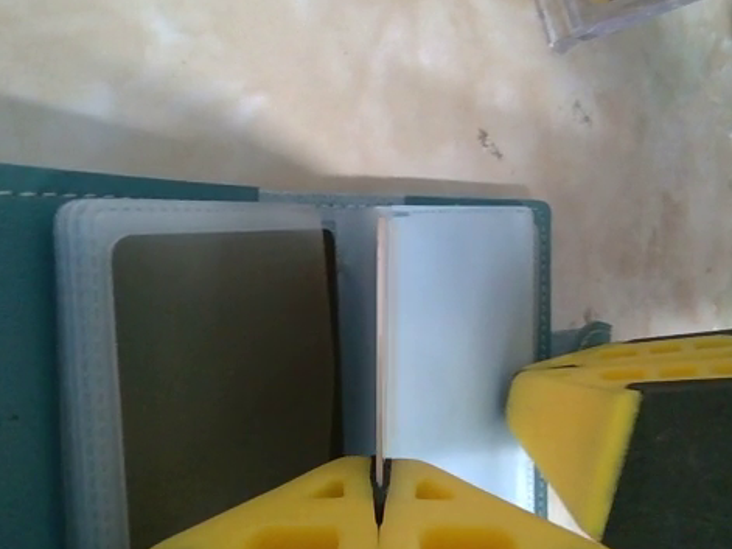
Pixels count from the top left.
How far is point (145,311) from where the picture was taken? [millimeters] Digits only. 92
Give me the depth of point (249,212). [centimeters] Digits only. 10
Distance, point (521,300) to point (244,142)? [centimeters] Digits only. 9
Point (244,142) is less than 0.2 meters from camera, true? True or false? True
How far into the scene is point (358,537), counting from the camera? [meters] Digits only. 0.07
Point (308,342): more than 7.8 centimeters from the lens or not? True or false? True
